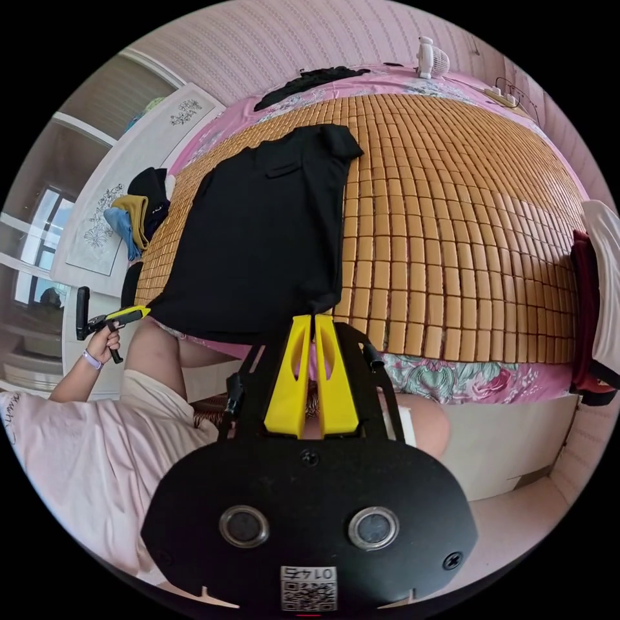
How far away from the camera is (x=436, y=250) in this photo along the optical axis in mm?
201

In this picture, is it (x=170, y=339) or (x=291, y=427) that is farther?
(x=170, y=339)

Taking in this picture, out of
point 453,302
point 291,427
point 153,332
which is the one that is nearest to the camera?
point 291,427

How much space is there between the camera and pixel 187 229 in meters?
0.400

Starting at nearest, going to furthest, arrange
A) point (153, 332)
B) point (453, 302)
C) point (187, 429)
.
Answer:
1. point (453, 302)
2. point (187, 429)
3. point (153, 332)

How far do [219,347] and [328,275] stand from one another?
0.856ft

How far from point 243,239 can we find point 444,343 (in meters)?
0.370

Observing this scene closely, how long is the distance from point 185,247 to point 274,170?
0.982 ft

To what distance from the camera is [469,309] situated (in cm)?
17.7

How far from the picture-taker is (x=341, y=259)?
24.0cm

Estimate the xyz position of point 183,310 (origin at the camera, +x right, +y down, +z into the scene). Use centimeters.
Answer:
(-27.6, -1.4, 33.6)

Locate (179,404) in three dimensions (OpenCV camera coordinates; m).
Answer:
(-0.312, 0.209, 0.336)

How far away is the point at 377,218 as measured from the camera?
0.237m

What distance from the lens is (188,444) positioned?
0.246 metres

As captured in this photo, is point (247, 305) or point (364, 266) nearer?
point (364, 266)

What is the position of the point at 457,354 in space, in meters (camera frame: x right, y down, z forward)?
(0.180, 0.047, 0.177)

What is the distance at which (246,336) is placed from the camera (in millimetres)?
287

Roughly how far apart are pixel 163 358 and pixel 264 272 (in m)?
0.415

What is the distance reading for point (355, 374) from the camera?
0.076 metres

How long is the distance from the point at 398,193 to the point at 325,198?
12.1cm

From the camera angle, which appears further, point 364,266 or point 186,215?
point 186,215

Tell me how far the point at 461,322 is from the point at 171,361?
2.157 ft

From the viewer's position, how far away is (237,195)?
0.348 metres
